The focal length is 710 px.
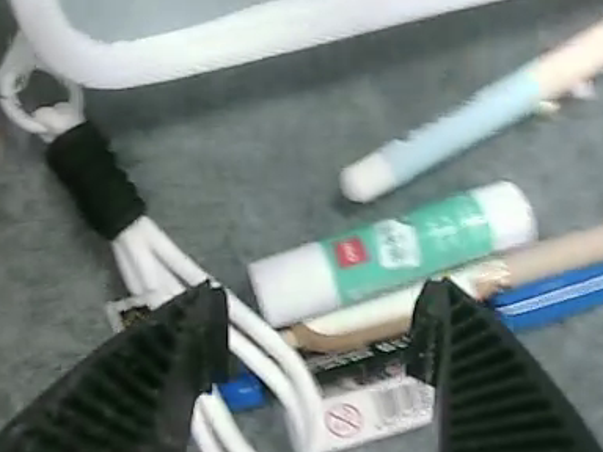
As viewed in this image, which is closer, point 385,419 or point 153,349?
point 153,349

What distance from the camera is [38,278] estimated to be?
0.209 m

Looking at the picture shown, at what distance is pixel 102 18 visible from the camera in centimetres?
20.1

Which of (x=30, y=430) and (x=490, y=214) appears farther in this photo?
(x=490, y=214)

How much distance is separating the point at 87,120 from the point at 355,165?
7.9 centimetres

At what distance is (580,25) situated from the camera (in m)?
0.217

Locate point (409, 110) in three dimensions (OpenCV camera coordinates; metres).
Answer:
(0.032, -0.035, 0.214)

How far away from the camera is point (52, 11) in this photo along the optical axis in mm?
189

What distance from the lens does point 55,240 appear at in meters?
0.208

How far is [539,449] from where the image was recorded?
90 mm

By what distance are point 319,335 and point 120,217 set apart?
67mm

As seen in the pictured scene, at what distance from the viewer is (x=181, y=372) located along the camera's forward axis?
112mm

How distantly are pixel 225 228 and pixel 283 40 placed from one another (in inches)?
2.26

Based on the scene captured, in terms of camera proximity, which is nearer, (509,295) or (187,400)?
(187,400)

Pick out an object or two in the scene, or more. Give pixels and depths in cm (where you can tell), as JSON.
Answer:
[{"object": "pale pen", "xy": [539, 87], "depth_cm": 21.0}, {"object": "white cord", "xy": [305, 416]}, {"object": "blue pen", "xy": [562, 295], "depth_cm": 21.6}, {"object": "glue stick", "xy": [398, 255], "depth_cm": 20.6}, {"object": "wooden pencil", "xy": [602, 233], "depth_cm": 22.2}]

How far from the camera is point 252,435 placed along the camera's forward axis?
0.222 metres

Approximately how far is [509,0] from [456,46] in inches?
0.81

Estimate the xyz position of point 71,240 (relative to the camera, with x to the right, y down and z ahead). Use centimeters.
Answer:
(-6.8, 0.4, 20.8)
